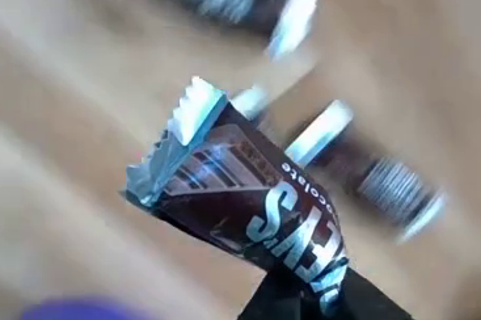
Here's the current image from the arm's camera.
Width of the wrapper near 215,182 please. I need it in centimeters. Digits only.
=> 2.4
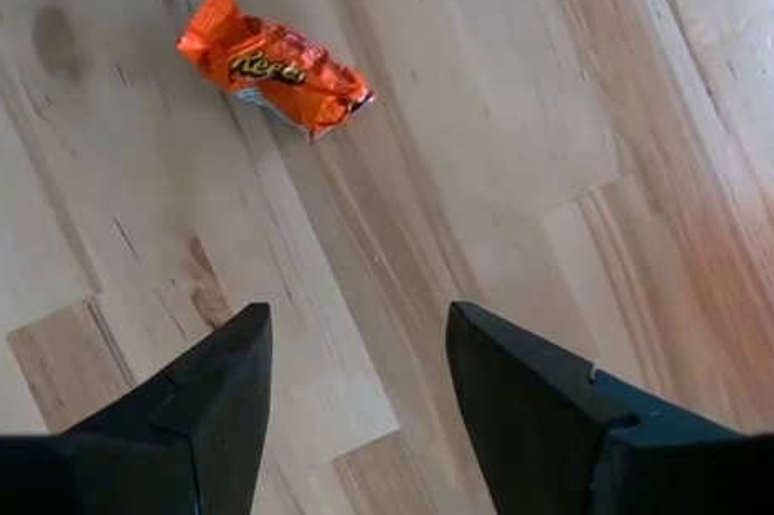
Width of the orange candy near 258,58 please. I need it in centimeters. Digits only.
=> 3.1
